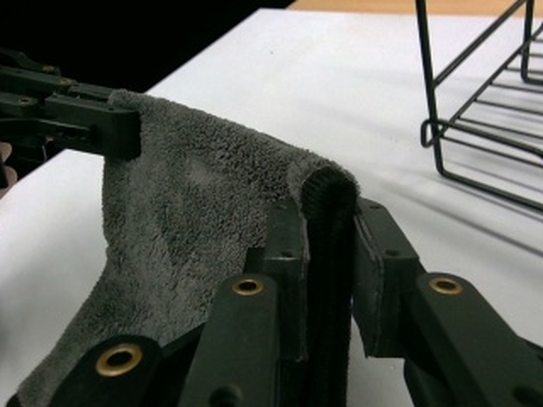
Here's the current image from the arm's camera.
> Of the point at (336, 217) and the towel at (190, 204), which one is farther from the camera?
The towel at (190, 204)
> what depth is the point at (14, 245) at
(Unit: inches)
15.0 in
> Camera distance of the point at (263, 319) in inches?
2.3 in
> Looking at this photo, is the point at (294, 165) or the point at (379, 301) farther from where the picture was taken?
The point at (294, 165)
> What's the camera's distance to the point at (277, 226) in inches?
3.5 in
